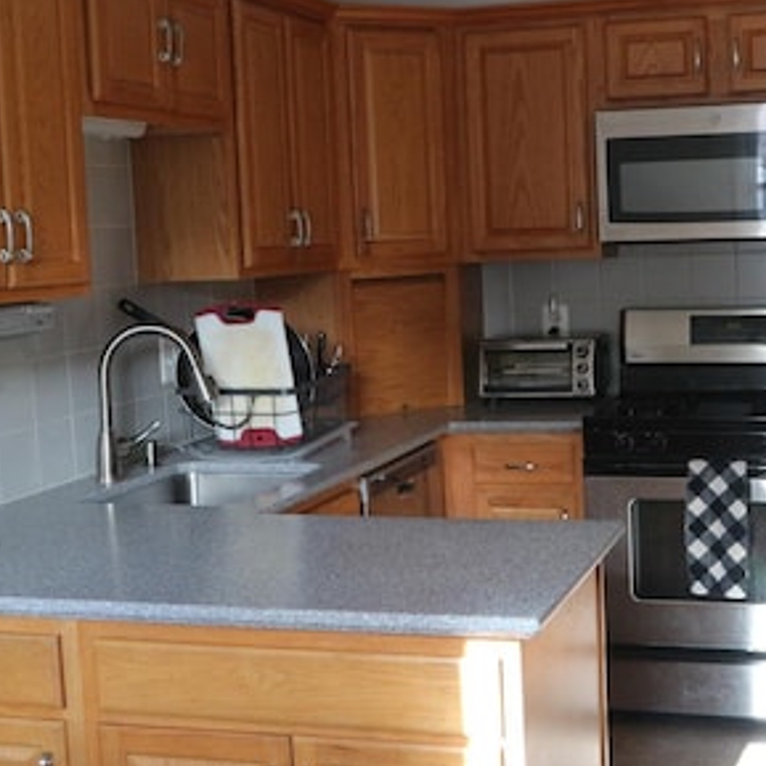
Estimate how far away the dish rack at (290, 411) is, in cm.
349.2
